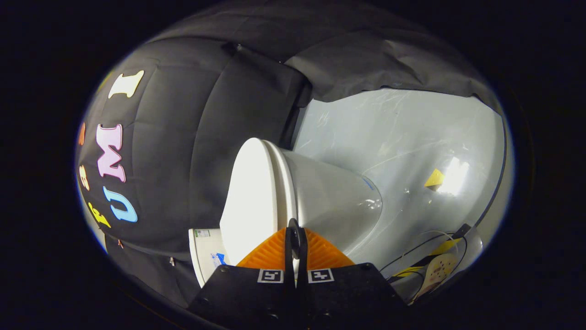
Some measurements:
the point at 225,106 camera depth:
65.1 centimeters
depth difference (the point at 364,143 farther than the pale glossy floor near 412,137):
17.3 centimeters
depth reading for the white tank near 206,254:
37.9 centimeters
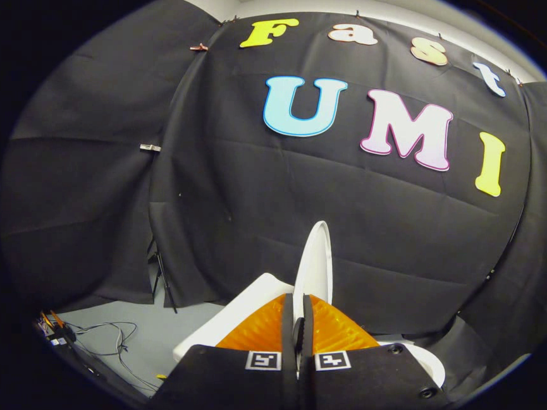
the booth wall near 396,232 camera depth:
70.1 centimeters
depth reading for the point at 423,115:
55.3 centimeters
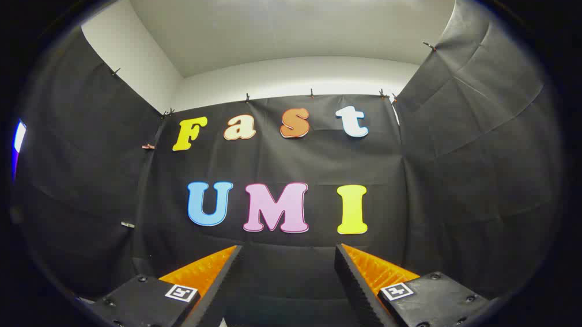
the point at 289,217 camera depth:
95.6 centimeters
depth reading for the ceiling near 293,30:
158.7 centimeters
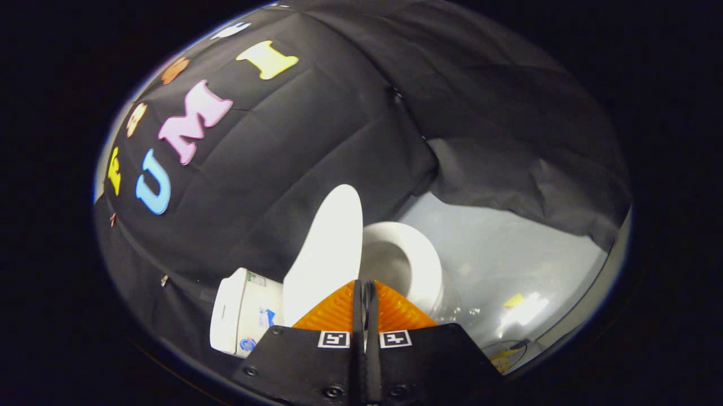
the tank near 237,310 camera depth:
30.9 centimeters
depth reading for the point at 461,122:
60.5 centimeters
